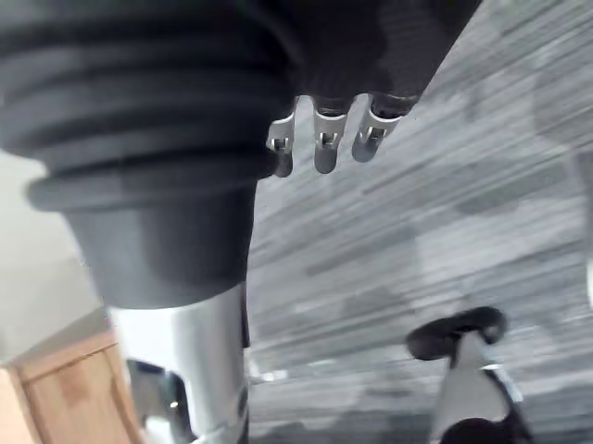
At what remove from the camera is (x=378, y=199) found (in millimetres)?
578

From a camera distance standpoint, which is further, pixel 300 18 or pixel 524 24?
pixel 524 24

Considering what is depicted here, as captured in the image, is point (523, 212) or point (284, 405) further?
point (284, 405)

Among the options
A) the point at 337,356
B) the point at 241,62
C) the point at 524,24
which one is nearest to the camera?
the point at 241,62

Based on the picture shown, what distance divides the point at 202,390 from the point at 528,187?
584 millimetres

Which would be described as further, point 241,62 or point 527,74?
point 527,74

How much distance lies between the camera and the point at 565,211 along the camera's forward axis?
44.3cm

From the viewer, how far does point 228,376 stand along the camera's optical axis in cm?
7.1

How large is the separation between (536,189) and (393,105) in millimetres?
505

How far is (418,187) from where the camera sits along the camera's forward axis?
1.772 ft

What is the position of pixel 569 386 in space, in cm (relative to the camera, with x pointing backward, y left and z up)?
(-46.2, -47.3, -26.2)

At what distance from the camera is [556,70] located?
42.6cm

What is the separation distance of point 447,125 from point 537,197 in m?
0.190

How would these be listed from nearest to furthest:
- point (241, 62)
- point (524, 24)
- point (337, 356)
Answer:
point (241, 62) < point (524, 24) < point (337, 356)

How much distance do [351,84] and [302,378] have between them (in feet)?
2.486

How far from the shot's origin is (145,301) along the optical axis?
6.0 cm

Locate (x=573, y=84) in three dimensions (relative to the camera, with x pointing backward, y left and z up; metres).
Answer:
(-0.419, -0.434, 0.228)

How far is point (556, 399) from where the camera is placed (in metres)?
0.471

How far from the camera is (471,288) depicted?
1.695 feet

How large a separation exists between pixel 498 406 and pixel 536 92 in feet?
1.533

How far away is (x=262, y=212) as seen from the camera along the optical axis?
71.8 cm

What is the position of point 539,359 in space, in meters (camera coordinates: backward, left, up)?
(-0.479, -0.432, -0.221)

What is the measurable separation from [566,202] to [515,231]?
81 millimetres
